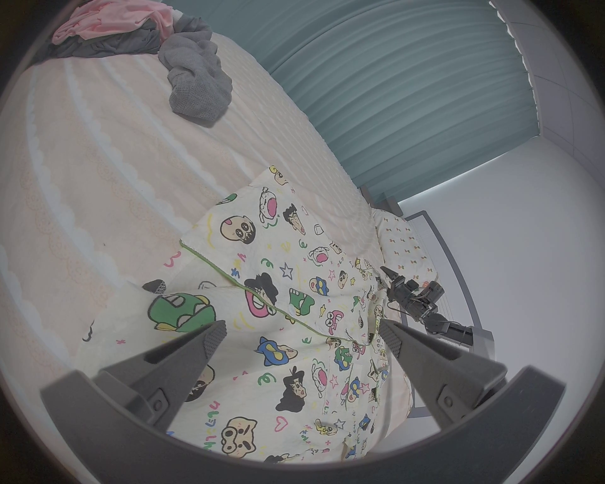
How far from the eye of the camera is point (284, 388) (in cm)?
14.6

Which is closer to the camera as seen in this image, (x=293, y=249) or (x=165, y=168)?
(x=165, y=168)

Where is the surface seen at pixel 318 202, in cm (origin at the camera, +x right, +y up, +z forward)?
(4.6, 10.6, 43.5)

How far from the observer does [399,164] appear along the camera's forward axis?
131.7 cm

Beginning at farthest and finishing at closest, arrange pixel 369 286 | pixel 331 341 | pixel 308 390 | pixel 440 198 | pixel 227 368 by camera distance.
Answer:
pixel 440 198
pixel 369 286
pixel 331 341
pixel 308 390
pixel 227 368

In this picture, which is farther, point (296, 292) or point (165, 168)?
point (296, 292)

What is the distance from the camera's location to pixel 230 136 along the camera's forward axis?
251 mm

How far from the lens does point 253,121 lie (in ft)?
1.123

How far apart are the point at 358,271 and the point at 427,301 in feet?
0.710

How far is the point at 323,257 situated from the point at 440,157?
1731mm

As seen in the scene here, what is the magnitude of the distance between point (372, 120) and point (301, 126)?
2.762 ft

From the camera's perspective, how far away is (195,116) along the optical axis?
183 millimetres

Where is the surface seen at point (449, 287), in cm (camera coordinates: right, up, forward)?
(96.7, -29.5, 81.5)

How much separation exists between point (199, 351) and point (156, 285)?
0.247ft

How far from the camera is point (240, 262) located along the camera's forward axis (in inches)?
6.62

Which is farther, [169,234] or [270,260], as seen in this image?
[270,260]

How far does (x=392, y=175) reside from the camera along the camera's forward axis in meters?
1.419

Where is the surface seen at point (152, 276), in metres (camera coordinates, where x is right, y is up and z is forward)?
(-0.120, -0.027, 0.101)

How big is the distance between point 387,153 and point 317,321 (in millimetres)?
1583

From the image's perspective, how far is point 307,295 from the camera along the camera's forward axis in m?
0.235

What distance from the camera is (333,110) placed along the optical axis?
3.559 ft

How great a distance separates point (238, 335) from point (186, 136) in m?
0.260

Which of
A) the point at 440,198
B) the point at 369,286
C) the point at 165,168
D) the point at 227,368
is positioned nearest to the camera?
the point at 227,368
